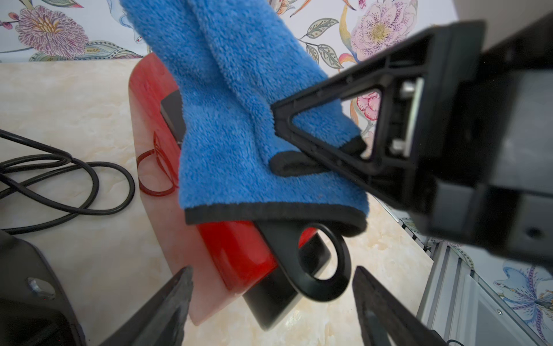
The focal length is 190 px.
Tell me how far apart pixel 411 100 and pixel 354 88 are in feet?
0.078

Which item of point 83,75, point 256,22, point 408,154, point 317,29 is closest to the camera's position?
point 408,154

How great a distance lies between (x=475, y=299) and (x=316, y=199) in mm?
538

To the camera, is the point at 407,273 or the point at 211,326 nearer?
the point at 211,326

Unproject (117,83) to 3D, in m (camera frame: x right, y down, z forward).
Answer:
(-0.302, -0.154, 0.374)

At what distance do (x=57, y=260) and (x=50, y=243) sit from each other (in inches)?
0.84

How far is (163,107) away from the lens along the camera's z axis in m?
0.132

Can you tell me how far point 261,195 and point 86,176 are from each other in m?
0.304

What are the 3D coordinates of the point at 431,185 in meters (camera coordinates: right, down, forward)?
(0.050, 0.005, 0.062)

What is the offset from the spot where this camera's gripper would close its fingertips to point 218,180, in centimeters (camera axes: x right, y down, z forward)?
(-2.8, -4.5, 0.2)

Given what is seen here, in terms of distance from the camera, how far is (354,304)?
0.981ft

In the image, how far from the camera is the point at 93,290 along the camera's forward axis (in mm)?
209

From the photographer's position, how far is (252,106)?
102 millimetres

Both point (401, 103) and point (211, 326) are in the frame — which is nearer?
point (401, 103)

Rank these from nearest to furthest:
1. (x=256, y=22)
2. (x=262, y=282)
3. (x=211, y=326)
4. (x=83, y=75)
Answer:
(x=256, y=22)
(x=262, y=282)
(x=211, y=326)
(x=83, y=75)

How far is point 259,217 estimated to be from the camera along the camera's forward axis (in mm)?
95

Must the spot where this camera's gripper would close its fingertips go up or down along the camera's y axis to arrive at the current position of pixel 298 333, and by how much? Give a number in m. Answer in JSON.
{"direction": "down", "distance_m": 0.150}

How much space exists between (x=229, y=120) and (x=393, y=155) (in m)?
0.080

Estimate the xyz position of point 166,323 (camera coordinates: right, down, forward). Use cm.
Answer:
(-4.0, 5.4, 7.2)

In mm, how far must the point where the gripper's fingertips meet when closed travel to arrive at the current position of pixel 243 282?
20

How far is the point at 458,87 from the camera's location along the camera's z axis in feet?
0.203

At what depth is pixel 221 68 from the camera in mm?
96

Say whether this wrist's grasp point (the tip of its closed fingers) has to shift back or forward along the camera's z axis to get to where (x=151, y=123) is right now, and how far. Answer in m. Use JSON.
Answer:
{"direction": "forward", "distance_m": 0.048}

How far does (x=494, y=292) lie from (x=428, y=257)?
0.166 metres

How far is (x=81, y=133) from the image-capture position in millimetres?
296

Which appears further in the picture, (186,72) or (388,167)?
(186,72)

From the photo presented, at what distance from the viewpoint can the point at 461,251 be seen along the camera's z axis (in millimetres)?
439
